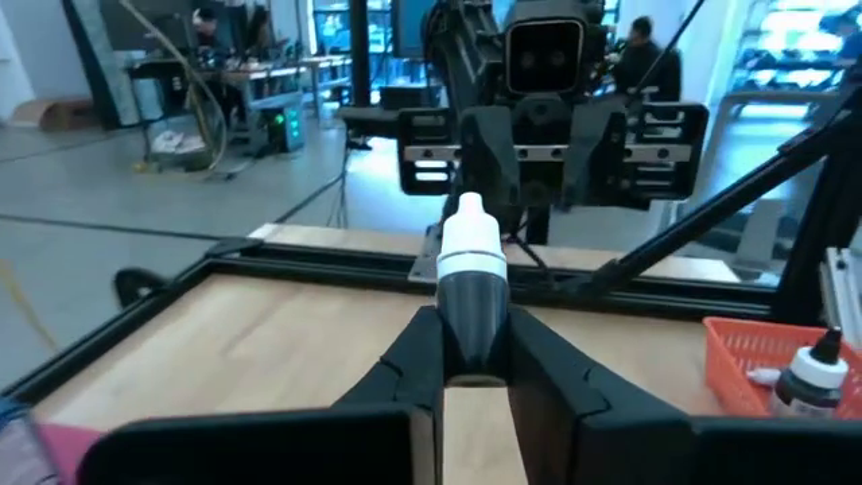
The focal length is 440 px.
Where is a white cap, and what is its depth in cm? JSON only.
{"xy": [472, 249], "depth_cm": 10.2}
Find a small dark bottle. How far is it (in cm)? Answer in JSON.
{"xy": [806, 395], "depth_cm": 29.7}
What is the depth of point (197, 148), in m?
4.045
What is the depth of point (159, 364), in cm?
43.3
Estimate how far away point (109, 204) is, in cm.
323.2
